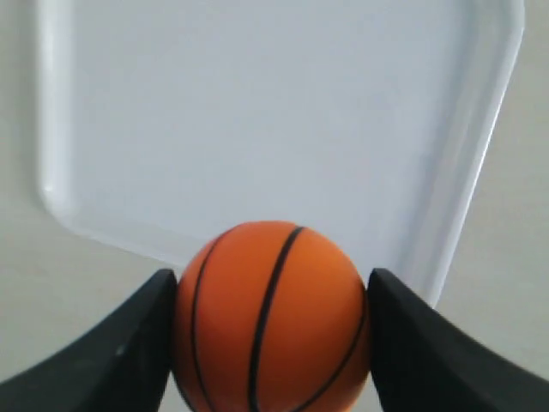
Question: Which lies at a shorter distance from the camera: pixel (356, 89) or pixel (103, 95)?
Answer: pixel (356, 89)

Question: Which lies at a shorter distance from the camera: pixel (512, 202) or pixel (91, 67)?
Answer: pixel (512, 202)

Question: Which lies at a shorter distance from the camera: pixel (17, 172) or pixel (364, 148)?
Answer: pixel (364, 148)

